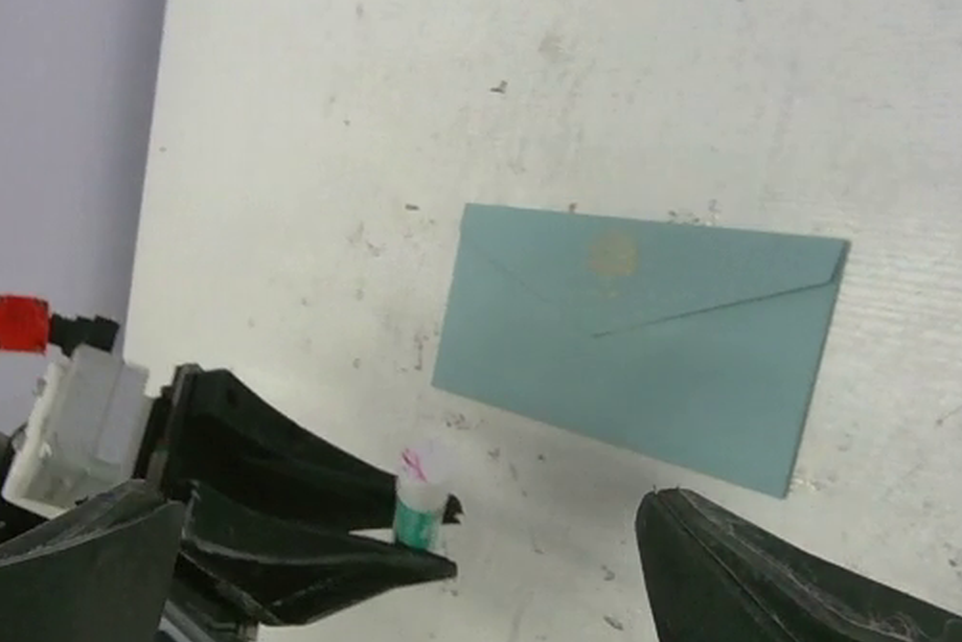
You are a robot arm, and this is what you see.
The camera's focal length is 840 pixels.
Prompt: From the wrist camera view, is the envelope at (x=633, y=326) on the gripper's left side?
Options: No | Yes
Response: No

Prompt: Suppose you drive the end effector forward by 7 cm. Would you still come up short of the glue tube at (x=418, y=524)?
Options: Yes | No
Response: Yes

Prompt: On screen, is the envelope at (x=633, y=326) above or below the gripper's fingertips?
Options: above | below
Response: above

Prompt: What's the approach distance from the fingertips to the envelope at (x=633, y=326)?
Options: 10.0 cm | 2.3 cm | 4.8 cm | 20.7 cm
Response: 20.7 cm

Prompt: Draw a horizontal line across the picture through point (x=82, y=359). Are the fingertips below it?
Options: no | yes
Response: yes

